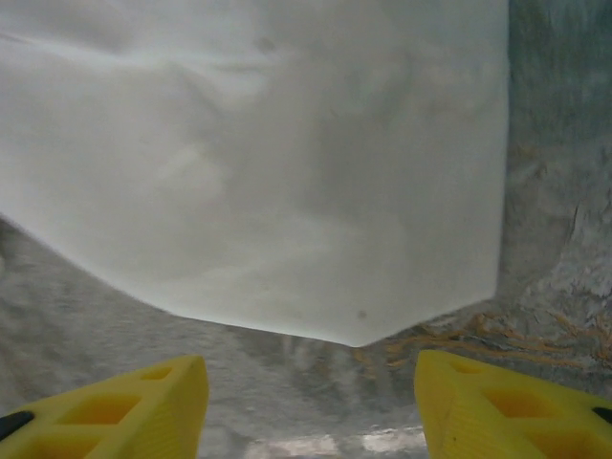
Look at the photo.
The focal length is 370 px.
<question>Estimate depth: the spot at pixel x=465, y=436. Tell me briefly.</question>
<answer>The depth is 0.07 metres.</answer>
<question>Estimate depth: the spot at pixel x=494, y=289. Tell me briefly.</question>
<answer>The depth is 0.13 metres.</answer>
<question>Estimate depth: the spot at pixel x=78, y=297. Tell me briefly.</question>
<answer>The depth is 0.19 metres.</answer>
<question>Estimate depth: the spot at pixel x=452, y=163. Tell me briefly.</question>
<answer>The depth is 0.13 metres.</answer>
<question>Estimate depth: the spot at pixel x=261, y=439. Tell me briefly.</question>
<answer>The depth is 0.17 metres.</answer>
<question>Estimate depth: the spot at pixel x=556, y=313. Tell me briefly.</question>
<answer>The depth is 0.13 metres.</answer>
